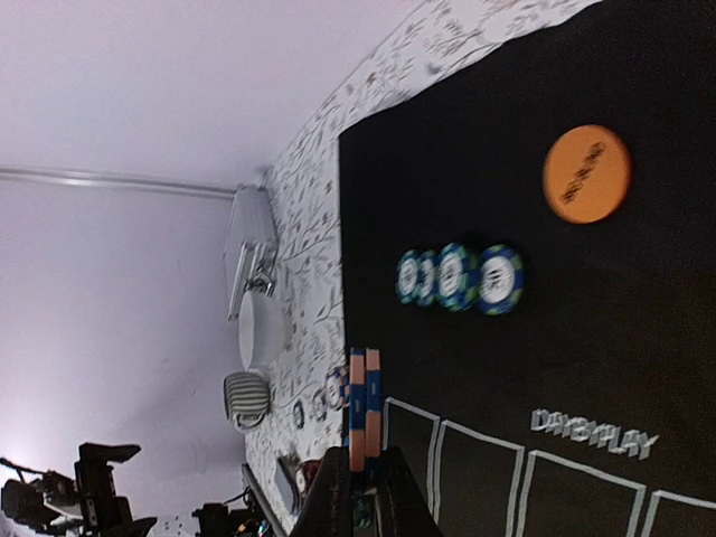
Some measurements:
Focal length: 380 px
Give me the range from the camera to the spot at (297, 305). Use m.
0.548
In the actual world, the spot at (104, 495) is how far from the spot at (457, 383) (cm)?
46.1
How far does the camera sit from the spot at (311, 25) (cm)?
34.3
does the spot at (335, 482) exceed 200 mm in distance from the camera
No.
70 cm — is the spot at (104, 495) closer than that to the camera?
Yes.
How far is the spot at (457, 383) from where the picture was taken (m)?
0.238
